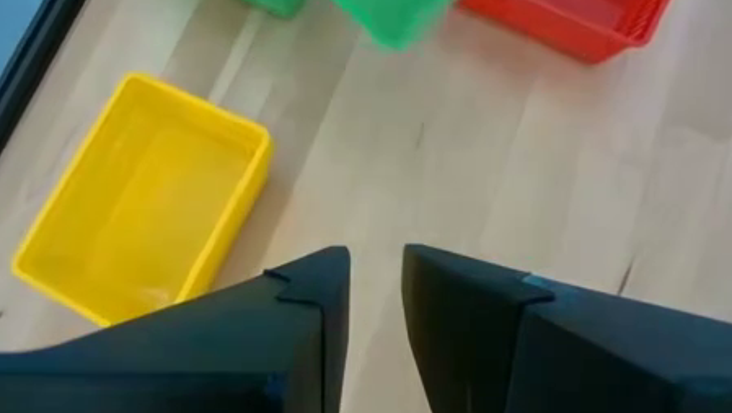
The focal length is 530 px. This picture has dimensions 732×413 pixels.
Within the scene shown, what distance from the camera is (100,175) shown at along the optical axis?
340mm

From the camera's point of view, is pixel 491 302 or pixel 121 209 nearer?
pixel 491 302

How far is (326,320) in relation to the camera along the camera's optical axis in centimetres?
6.5

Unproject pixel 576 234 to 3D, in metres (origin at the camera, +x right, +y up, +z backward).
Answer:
(0.146, -0.019, -0.384)

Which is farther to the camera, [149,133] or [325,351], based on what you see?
[149,133]

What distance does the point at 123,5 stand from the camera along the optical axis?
43.1 cm

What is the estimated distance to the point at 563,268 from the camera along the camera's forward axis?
37.8 cm

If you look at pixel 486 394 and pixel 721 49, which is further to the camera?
pixel 721 49

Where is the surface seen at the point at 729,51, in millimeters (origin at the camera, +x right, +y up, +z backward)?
(276, 119, -418)

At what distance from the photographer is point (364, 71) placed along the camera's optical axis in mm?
416

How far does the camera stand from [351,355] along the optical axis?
0.36 metres

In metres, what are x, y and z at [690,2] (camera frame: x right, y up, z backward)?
(0.255, 0.162, -0.429)

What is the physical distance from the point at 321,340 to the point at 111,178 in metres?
0.34

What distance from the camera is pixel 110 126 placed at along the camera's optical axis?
333 mm

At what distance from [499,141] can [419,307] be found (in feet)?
1.07

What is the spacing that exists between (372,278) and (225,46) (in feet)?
0.73

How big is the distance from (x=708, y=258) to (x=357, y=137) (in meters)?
0.26

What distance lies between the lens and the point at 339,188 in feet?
1.29

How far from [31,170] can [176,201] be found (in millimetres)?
132

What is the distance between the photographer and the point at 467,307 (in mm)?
76

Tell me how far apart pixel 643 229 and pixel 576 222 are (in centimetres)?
4.5
